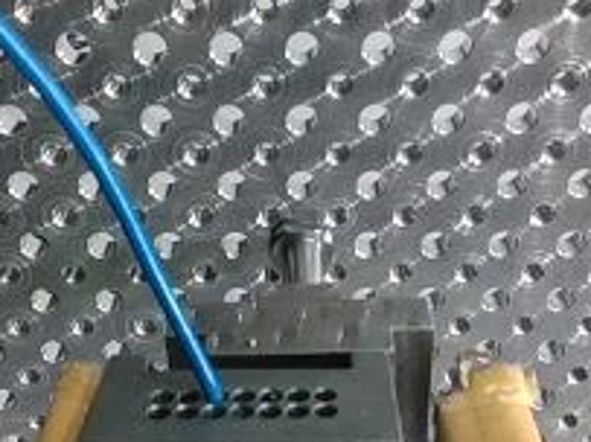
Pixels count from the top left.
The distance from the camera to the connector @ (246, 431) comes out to 11.2 cm.
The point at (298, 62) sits 23.4 cm from the camera.
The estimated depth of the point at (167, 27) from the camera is 22.9 cm.
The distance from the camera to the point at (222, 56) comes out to 23.3 cm.
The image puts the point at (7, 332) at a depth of 27.6 cm.
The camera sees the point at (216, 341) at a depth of 12.8 cm.
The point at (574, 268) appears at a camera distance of 26.5 cm.
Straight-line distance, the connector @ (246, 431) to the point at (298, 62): 14.0 cm.
